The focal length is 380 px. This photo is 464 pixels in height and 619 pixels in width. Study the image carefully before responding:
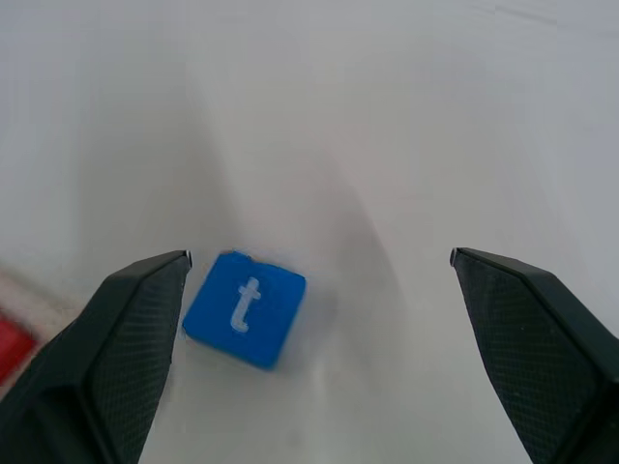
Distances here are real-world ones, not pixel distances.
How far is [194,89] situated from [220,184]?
5.9 cm

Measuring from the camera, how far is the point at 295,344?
0.402 ft

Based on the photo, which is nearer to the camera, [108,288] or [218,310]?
[108,288]

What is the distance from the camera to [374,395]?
0.113 m

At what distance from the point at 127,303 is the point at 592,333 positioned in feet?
0.257

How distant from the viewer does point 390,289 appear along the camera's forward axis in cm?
13.0

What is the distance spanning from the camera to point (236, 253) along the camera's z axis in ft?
0.422

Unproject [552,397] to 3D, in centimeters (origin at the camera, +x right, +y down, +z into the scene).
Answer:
(4.2, 2.8, 6.4)

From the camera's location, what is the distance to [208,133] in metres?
0.169

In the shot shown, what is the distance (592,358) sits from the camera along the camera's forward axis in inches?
2.24

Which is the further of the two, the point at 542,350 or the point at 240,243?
the point at 240,243

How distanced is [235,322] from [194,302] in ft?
0.049

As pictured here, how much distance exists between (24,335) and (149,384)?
0.245 ft

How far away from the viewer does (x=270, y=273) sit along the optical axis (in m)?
0.125

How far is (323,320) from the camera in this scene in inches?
4.97

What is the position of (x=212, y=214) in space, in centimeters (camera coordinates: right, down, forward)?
(-3.5, -0.7, 14.8)

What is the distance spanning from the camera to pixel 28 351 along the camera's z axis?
0.389 feet

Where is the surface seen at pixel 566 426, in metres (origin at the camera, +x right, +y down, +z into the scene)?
(0.042, 0.031, 0.061)

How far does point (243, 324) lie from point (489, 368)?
0.068m

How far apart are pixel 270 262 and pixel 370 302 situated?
1.49 inches
